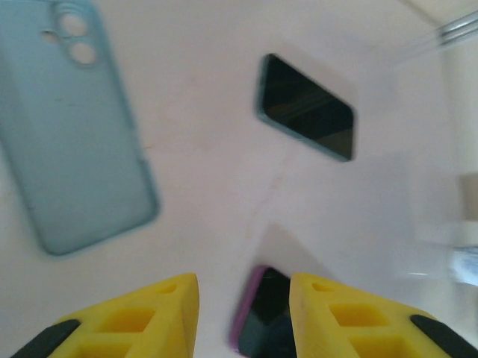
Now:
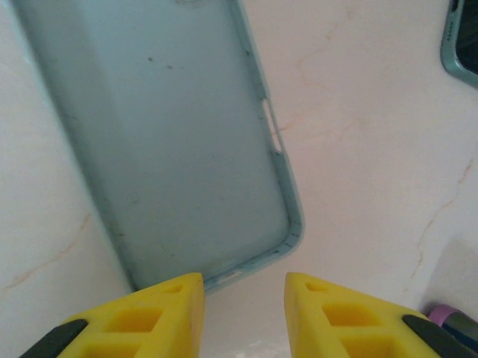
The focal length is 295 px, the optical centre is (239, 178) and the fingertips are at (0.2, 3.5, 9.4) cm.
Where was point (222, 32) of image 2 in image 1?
[106, 87]
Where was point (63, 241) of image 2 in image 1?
out of view
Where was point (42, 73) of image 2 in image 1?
out of view
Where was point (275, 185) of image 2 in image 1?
[144, 181]
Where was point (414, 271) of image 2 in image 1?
[244, 244]
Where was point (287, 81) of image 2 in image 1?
[151, 119]
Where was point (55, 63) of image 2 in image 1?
out of view
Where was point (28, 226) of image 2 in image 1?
out of view
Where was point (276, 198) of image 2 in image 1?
[144, 190]
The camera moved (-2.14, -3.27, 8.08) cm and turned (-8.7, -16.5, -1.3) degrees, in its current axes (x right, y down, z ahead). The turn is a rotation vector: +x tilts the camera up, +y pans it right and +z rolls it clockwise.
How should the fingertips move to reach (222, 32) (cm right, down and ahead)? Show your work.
In image 1: (106, 87)
Lens distortion: small
Corrected for the turn = (106, 87) rotated by (8.7, 16.5, 1.3) degrees = (197, 43)
Parallax in x = 197 - 222 = -25 px
Pixels from centre = 197 - 239 = -42 px
Depth = (focal length * move right - pixels from centre * move ahead) / parallax = (295 * (-2.14) - (-42) * 8.08) / (-25) = (-631.3 - (-339.36)) / (-25) = -291.94 / (-25) = 11.7 cm
Right of the camera = (x - centre x) * depth / focal length = (222 - 239) * 11.7 / 295 = -0.7 cm
Down from the camera = (y - centre y) * depth / focal length = (32 - 178) * 11.7 / 295 = -5.8 cm
From the fingertips = (right, down, depth) - fingertips = (-0.7, -5.8, 11.7) - (0.2, 3.5, 9.4) = (-0.9, -9.3, 2.3) cm
Would the fingertips close on that exact spot? no
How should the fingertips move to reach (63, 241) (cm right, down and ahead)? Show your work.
In image 1: out of view, so can't triangulate
Depth by eye: about 10.1 cm
Right of the camera = (x - centre x) * depth / focal length = (63 - 239) * 10.1 / 295 = -6.0 cm
Down from the camera = (y - centre y) * depth / focal length = (241 - 178) * 10.1 / 295 = 2.2 cm
From the fingertips = (right, down, depth) - fingertips = (-6.0, 2.2, 10.1) - (0.2, 3.5, 9.4) = (-6.2, -1.3, 0.7) cm
Would the fingertips close on that exact spot? no
